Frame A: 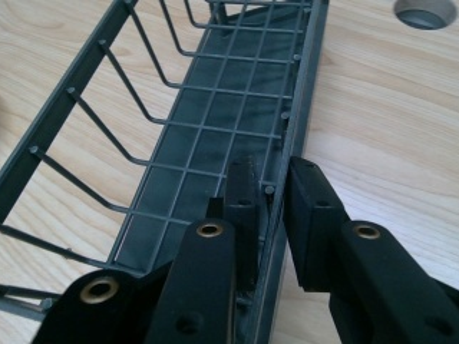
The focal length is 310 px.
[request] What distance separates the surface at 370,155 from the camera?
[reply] 0.199 metres.
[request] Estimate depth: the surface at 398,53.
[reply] 0.234 metres.
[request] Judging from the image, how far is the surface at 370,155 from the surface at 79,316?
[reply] 0.190 metres.
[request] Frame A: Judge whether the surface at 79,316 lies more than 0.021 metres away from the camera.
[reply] Yes.
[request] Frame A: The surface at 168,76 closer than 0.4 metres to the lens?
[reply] Yes.
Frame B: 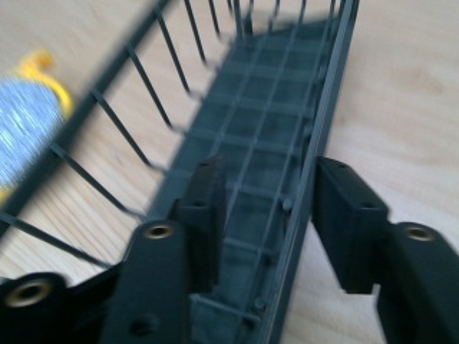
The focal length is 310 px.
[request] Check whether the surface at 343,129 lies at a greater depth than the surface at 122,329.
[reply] Yes.
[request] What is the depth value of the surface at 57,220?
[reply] 0.218 metres.
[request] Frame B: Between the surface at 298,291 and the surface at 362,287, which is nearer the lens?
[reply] The surface at 362,287.
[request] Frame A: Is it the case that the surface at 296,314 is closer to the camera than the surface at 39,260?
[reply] Yes.
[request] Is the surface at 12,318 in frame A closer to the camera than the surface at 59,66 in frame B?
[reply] Yes.
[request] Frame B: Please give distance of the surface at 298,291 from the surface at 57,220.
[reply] 0.166 metres.
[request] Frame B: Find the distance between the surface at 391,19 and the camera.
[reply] 0.266 metres.
